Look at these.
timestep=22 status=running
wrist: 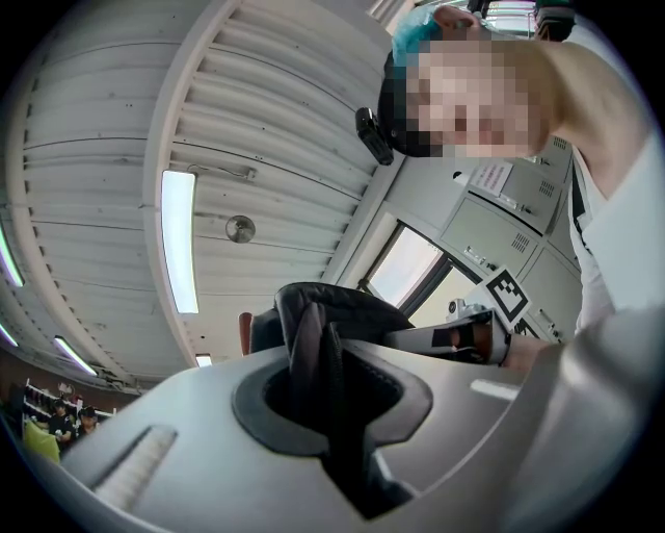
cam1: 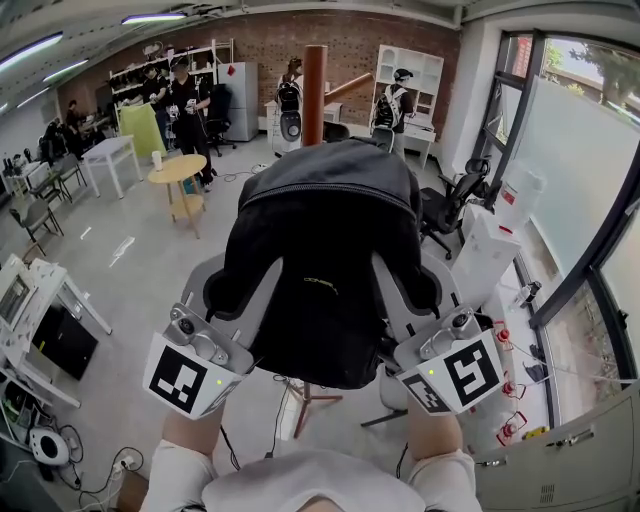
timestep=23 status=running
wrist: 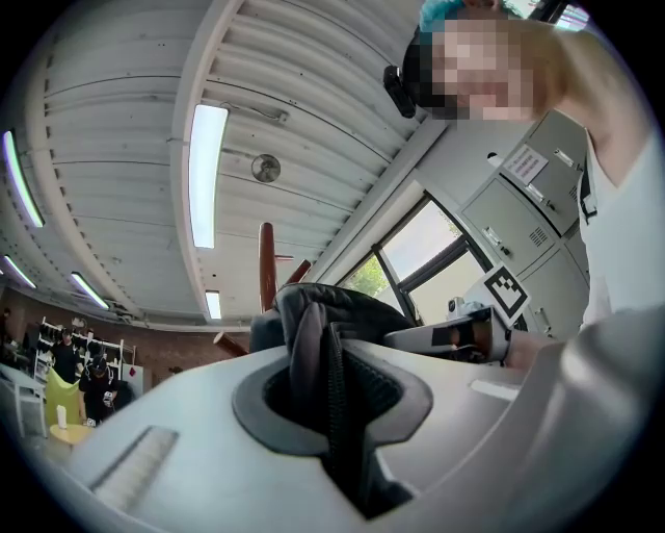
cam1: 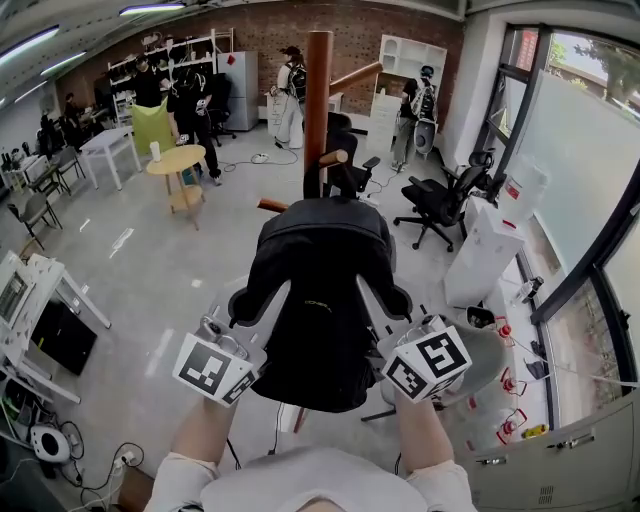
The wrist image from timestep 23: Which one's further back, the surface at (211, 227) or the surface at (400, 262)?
Of the surface at (211, 227) and the surface at (400, 262), the more remote from the camera is the surface at (400, 262).
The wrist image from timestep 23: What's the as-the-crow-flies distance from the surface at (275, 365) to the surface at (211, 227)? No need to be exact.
The segment joining the surface at (275, 365) and the surface at (211, 227) has a length of 157 cm.
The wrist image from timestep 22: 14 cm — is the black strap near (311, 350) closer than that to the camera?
yes
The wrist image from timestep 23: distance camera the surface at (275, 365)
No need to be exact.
Seen from the camera, the surface at (275, 365) lies at a depth of 7 cm.
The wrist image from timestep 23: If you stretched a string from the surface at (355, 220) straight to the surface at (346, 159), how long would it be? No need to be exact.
The real-world distance between the surface at (355, 220) and the surface at (346, 159) is approximately 79 cm.
